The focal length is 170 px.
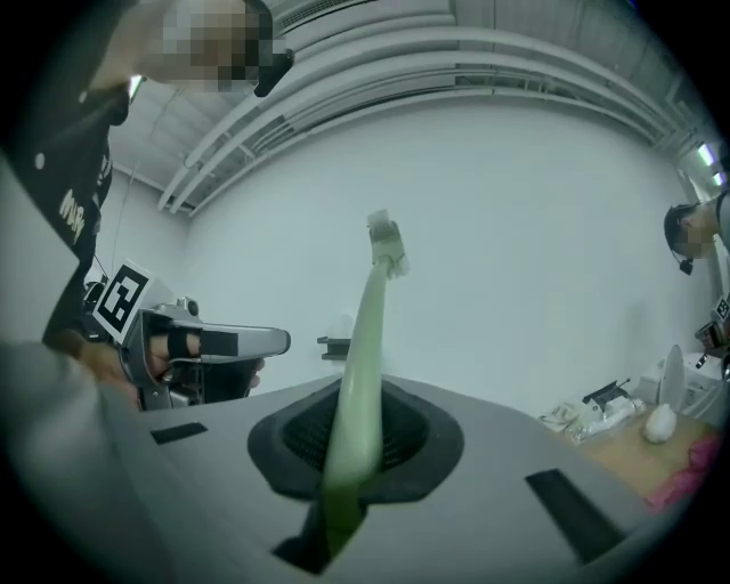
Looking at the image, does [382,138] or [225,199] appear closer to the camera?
[382,138]

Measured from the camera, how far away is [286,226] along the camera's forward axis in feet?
3.300

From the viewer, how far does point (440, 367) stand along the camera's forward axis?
2.078 feet

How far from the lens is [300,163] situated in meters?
1.076

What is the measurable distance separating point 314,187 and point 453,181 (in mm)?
819

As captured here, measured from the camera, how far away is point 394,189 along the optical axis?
823 millimetres

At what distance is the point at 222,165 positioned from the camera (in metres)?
1.386

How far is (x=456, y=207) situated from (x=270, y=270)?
1091 millimetres

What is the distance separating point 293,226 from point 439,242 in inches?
32.88

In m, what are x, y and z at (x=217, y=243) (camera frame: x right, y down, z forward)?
(-1.365, -0.396, 1.291)

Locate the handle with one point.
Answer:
[362,355]

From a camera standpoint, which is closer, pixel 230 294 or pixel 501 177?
pixel 501 177

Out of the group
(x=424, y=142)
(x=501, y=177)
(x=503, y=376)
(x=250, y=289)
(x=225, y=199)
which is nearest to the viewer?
(x=503, y=376)

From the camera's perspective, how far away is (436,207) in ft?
2.443

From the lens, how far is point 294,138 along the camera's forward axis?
3.357ft

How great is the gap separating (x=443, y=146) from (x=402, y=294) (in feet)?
2.913

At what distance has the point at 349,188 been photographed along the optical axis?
2.973 feet

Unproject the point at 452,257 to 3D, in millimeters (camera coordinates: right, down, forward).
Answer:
(385, -125, 693)
